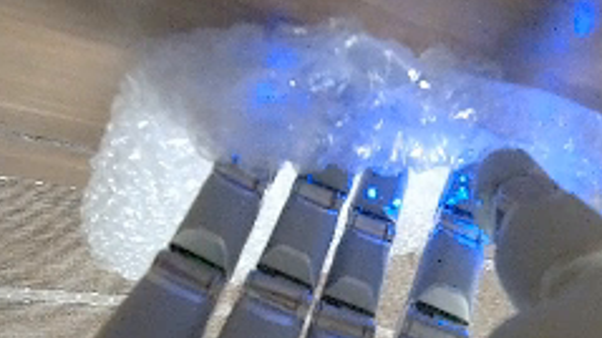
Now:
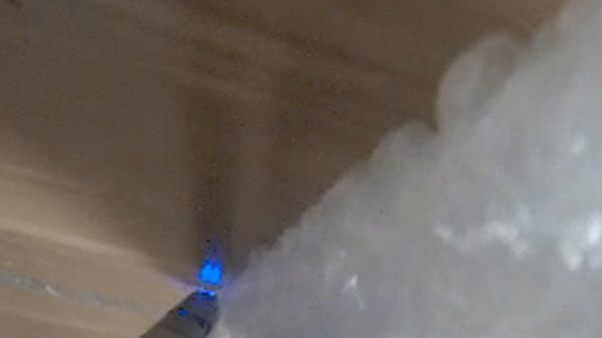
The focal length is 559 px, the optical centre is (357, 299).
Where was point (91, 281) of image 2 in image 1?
out of view
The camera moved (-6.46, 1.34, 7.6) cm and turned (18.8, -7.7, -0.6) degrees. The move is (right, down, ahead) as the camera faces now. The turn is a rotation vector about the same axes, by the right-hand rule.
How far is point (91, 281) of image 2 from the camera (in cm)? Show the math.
In image 1: out of view, so can't triangulate
Estimated depth: about 21.5 cm
